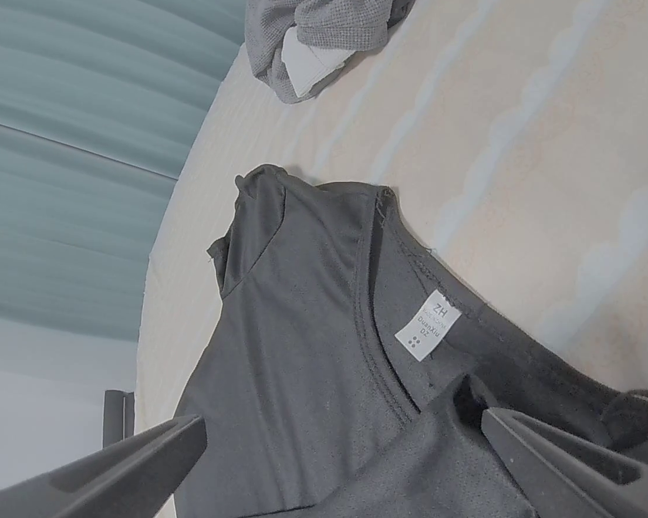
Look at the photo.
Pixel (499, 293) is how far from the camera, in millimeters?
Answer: 122 mm
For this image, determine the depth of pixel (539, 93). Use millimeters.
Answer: 121 mm
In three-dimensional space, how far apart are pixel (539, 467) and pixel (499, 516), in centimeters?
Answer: 6.1 cm
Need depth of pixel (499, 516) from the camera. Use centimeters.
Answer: 8.6 cm
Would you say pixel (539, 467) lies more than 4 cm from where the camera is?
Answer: Yes
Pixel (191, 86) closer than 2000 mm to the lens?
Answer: Yes
